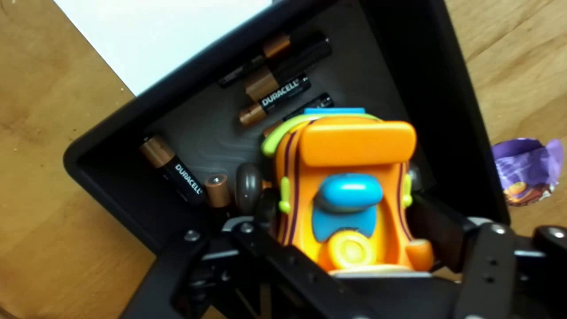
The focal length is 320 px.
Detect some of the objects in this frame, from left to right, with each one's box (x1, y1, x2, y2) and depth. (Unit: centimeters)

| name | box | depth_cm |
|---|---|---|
| white paper | [54, 0, 271, 95] | 16.5 |
| black tray | [64, 0, 510, 252] | 18.0 |
| duracell battery | [139, 135, 206, 206] | 17.3 |
| duracell battery | [204, 174, 234, 231] | 18.6 |
| duracell battery | [217, 33, 297, 88] | 15.9 |
| duracell battery | [239, 74, 311, 126] | 17.3 |
| duracell battery | [243, 31, 332, 101] | 16.4 |
| duracell battery | [263, 93, 334, 137] | 18.2 |
| purple candy wrapper | [492, 138, 564, 206] | 20.9 |

